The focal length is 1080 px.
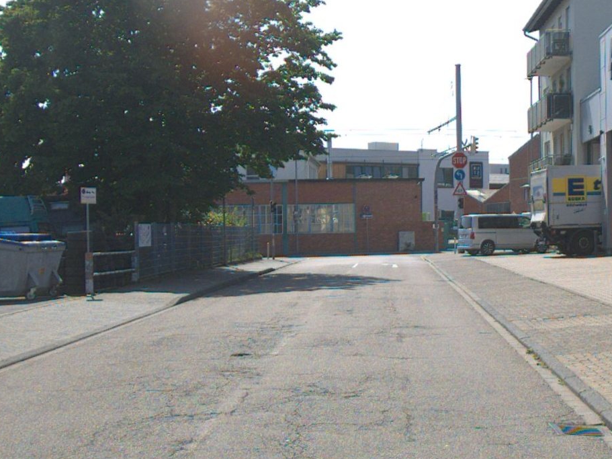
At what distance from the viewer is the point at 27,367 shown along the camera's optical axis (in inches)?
529

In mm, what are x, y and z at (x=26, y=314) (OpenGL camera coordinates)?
(-5019, -1465, -20183)

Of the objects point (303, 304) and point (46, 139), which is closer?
point (303, 304)

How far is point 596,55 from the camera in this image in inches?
1910

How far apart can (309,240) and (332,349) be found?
6414 centimetres

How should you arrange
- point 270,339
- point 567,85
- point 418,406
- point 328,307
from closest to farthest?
1. point 418,406
2. point 270,339
3. point 328,307
4. point 567,85

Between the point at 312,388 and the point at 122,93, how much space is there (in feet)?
76.4

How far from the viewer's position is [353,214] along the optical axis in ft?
258

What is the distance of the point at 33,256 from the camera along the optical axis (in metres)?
23.9

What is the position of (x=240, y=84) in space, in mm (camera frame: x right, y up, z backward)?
(-2204, 4656, -36974)

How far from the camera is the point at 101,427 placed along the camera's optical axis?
351 inches

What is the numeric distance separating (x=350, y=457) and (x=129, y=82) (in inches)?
1162

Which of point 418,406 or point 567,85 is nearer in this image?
point 418,406

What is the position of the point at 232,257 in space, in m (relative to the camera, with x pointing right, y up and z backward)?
(-3.15, -1.13, -47.72)

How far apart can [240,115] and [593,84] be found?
20.6m

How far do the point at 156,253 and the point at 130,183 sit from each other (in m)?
2.45

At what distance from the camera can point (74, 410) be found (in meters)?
9.79

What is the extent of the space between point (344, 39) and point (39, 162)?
474 inches

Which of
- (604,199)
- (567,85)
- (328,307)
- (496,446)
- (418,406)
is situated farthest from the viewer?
(567,85)

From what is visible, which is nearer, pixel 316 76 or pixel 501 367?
pixel 501 367

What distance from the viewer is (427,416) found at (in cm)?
925

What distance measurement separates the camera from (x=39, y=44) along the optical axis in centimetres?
3413

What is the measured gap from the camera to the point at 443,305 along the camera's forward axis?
21.8m
